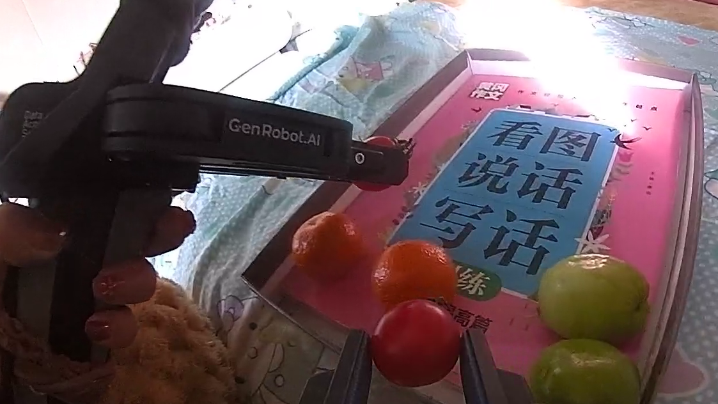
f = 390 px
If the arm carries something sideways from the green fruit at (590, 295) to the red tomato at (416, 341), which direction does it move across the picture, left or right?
left
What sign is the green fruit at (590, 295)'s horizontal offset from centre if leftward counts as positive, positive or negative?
negative
